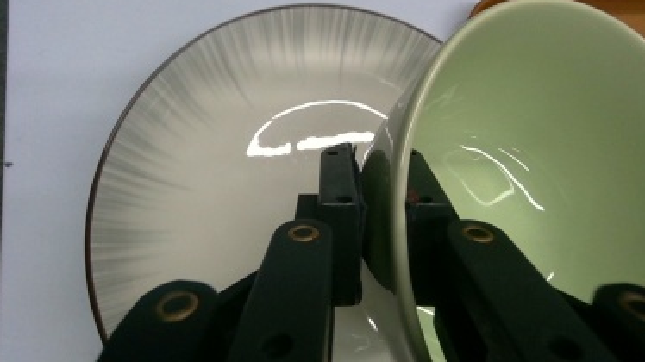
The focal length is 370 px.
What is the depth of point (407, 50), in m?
0.17
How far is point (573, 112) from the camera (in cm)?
12.7
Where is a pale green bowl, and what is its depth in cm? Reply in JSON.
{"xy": [545, 118], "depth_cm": 13.7}
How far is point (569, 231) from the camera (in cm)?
14.1
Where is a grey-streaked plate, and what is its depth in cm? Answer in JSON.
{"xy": [281, 87], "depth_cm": 17.0}
